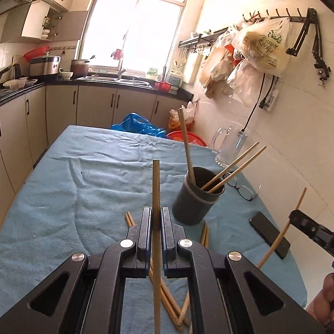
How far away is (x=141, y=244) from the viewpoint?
3.09 inches

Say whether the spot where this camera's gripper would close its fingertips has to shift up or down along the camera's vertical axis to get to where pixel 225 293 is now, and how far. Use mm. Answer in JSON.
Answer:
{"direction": "down", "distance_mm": 24}

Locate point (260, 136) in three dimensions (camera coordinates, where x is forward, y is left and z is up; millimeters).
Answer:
(663, -457, 149)

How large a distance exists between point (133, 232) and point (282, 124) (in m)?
0.727

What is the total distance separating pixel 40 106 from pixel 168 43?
1.629 meters

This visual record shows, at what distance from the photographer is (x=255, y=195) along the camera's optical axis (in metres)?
0.500

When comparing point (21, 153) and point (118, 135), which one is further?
point (21, 153)

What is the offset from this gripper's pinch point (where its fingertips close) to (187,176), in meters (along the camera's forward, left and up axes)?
(0.165, -0.046, 0.020)

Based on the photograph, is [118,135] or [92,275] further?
[118,135]

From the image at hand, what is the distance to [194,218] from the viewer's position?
307 mm

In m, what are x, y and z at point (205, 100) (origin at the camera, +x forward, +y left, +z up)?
(1.184, -0.318, 0.547)

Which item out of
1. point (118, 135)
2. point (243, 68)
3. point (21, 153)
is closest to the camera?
point (118, 135)

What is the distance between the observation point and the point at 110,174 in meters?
0.375

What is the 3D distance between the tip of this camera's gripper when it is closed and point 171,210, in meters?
0.221

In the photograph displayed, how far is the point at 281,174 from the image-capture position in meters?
0.535

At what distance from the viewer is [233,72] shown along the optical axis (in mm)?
644

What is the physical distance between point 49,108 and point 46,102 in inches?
2.75

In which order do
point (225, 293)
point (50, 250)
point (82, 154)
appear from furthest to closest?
point (82, 154)
point (50, 250)
point (225, 293)

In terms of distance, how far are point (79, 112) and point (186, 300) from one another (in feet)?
5.107

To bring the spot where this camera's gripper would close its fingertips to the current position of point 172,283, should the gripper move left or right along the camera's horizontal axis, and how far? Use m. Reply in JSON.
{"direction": "right", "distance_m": 0.020}

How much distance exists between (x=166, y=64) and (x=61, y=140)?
68.85 inches

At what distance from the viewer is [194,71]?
135.5 cm

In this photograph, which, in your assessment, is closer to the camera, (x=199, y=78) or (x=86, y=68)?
(x=199, y=78)

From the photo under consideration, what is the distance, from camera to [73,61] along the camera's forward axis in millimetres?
1199

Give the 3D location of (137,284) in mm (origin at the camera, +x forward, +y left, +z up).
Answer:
(189, 41, -179)

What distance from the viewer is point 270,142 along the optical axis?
600 millimetres

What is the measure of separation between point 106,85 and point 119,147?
1.043m
